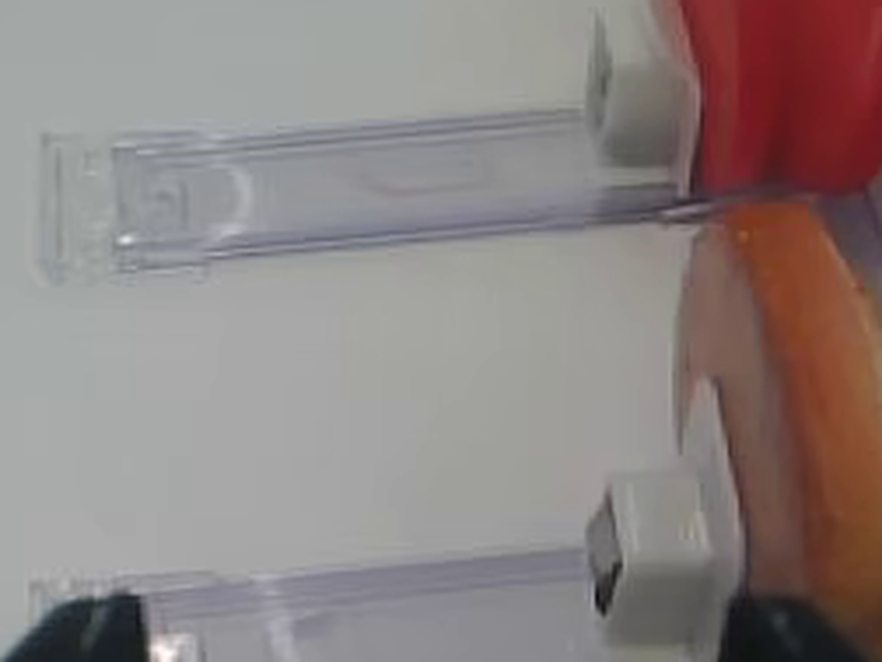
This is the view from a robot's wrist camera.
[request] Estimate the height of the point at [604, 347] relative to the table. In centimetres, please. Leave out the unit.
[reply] 0.0
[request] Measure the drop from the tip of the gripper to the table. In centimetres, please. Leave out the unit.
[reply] 20.2
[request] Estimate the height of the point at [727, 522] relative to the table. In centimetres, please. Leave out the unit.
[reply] 5.7
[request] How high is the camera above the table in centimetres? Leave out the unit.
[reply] 31.6
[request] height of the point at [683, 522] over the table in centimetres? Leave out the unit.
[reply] 4.6
